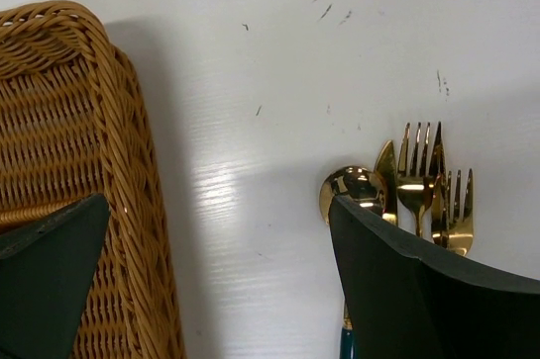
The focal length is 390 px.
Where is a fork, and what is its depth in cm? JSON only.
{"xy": [415, 181], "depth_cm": 23.9}
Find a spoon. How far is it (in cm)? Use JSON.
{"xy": [354, 181], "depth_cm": 22.6}
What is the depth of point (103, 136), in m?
0.226
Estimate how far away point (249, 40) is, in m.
0.270
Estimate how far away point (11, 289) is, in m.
0.085
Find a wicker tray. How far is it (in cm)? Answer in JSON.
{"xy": [28, 122], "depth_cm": 29.8}
